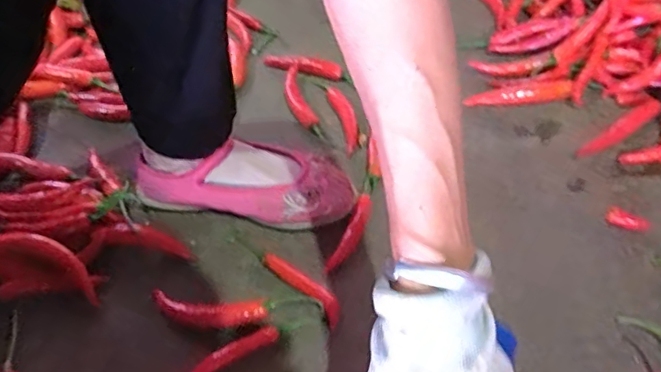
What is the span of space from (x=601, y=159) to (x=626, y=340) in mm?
227

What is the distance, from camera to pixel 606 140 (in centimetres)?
58.1

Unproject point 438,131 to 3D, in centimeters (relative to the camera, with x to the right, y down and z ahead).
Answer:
(5.0, -2.5, 24.1)

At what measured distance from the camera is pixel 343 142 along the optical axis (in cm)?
62.2

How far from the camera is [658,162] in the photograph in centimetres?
54.4

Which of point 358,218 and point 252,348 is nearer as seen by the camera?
point 252,348

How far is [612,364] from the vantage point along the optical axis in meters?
0.403

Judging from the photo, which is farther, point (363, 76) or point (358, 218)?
point (358, 218)

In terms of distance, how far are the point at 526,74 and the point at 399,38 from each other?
1.595 feet

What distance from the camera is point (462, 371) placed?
0.247m

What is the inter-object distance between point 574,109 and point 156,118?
0.535m

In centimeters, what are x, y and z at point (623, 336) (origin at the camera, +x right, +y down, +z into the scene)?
(25.1, 12.8, 41.7)

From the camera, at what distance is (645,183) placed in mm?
534

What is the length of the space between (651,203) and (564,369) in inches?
8.74

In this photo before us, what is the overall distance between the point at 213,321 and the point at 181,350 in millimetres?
34

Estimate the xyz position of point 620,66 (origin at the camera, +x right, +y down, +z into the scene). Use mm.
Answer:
(370, -153, 642)

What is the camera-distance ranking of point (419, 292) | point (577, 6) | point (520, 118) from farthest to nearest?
1. point (577, 6)
2. point (520, 118)
3. point (419, 292)

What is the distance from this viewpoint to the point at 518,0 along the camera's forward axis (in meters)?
0.801

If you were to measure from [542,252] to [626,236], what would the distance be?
0.086 meters

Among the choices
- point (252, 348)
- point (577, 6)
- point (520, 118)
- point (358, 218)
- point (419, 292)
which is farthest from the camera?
point (577, 6)

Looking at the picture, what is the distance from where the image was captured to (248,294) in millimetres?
494

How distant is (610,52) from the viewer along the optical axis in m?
0.650

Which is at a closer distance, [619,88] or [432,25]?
[432,25]
